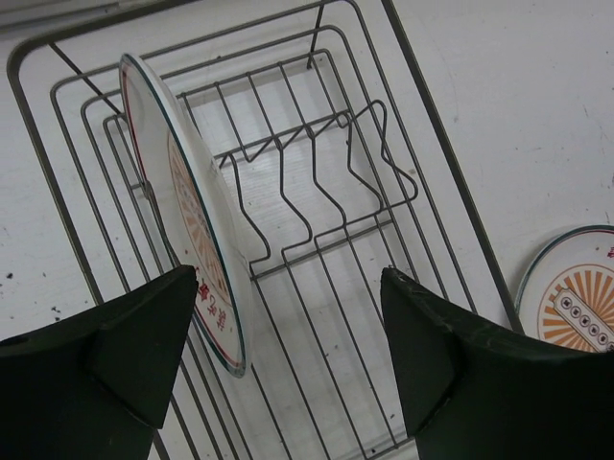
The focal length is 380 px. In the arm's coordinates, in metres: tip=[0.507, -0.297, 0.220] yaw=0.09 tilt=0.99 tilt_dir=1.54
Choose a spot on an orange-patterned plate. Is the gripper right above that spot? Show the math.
Orange-patterned plate: pixel (566, 294)
Where the gripper would land: (255, 271)
Gap right in the image ≈ 0.321 m
Gap up in the image ≈ -0.024 m
Image right, in the arm's axes = (cos(yaw), sin(yaw)) = (cos(0.09), sin(0.09)) = (0.996, 0.090)
Image up, in the arm's axes = (-sin(yaw), cos(yaw)) = (-0.090, 0.996)
Move = gap right × image right + gap up × image up = 0.321 × (0.996, 0.090) + (-0.024) × (-0.090, 0.996) = (0.322, 0.005) m
Target = tip + move = (0.507, -0.297) + (0.322, 0.005) = (0.829, -0.292) m
Distance to move = √(0.322² + 0.005²) = 0.322 m
Lined up (within 0.02 m)? 0.322 ≥ 0.02, so no
